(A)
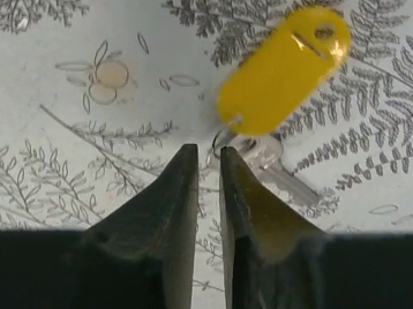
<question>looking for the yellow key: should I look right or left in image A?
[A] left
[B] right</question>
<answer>[B] right</answer>
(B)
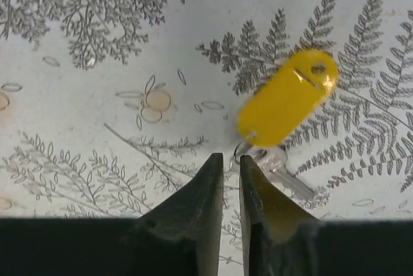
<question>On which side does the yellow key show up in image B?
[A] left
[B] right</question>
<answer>[B] right</answer>
